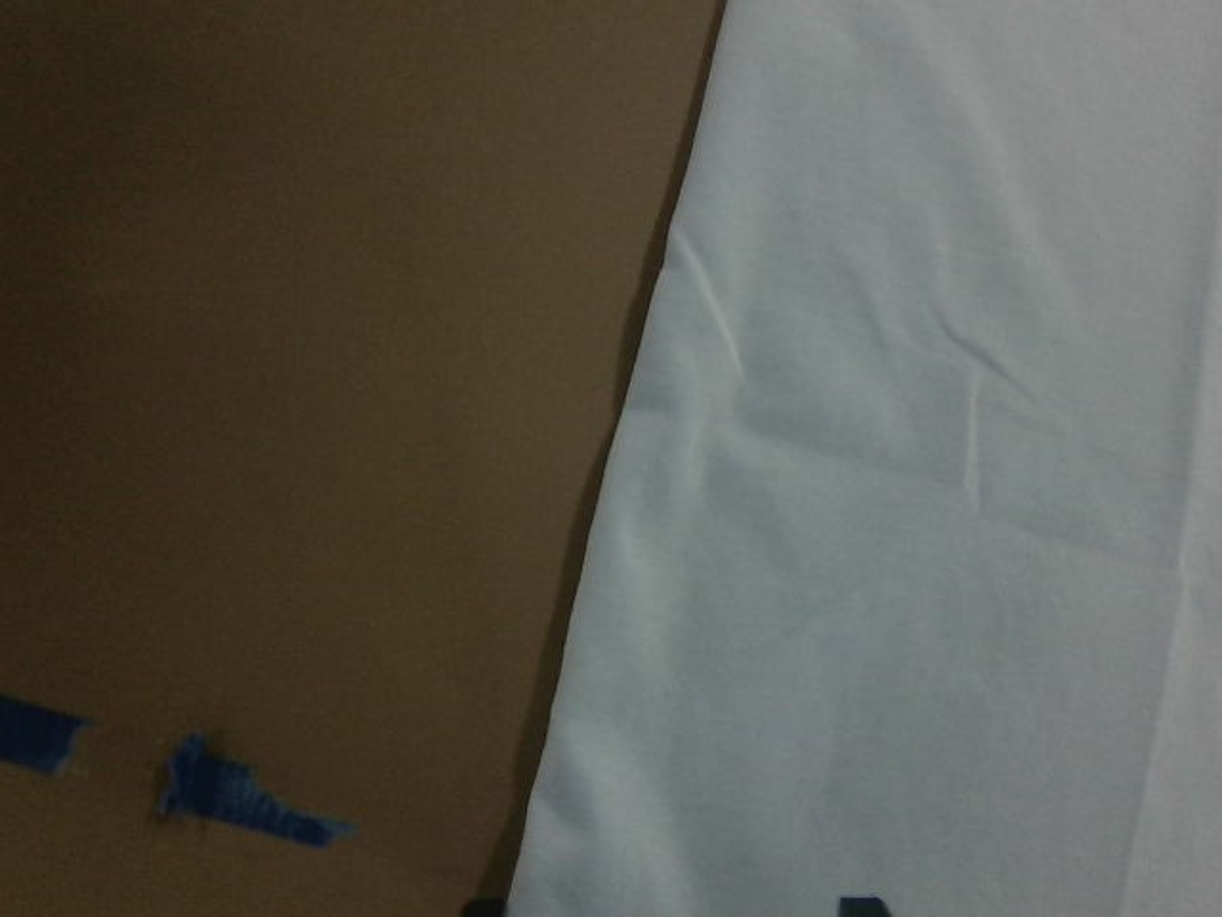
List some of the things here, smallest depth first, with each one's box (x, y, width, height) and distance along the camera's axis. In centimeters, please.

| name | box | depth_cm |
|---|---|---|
| blue tape piece | [0, 695, 88, 81] | 15.2 |
| blue tape piece | [158, 734, 195, 114] | 15.7 |
| white cloth | [510, 0, 712, 917] | 19.6 |

